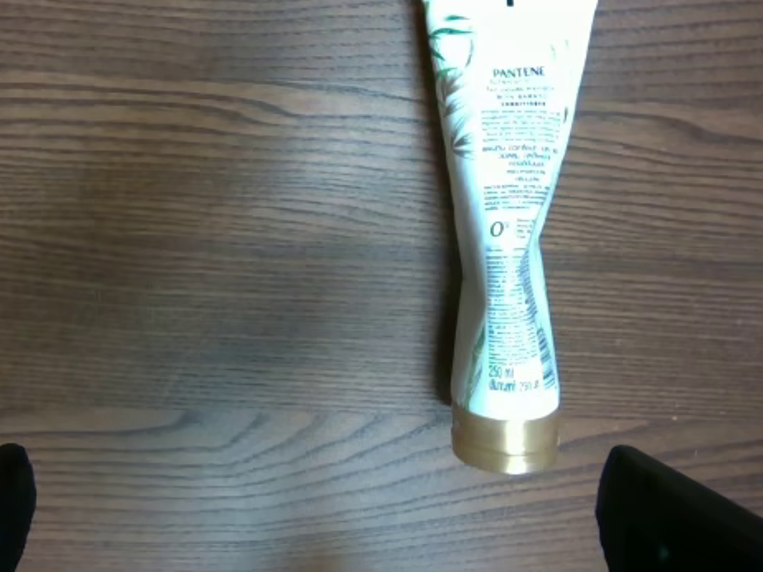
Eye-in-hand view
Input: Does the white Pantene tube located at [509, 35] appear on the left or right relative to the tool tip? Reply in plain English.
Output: With the gripper as reference, the white Pantene tube located at [509, 35] sits to the right.
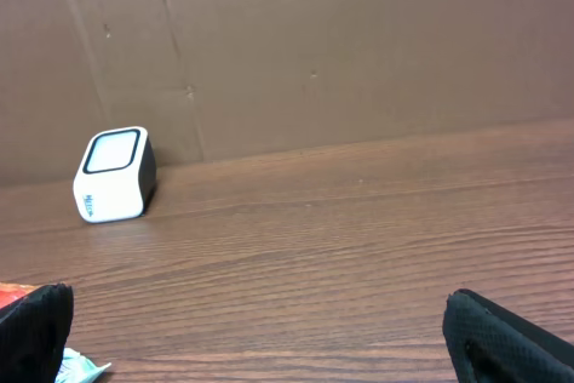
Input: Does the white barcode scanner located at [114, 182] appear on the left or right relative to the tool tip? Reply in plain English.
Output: With the gripper as reference, the white barcode scanner located at [114, 182] sits to the left.
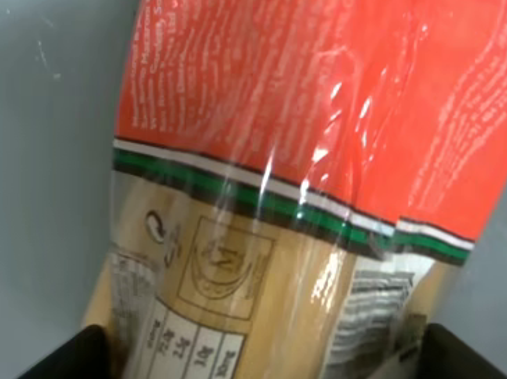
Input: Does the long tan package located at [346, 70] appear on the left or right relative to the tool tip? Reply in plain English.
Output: With the gripper as reference, the long tan package located at [346, 70] sits to the right.
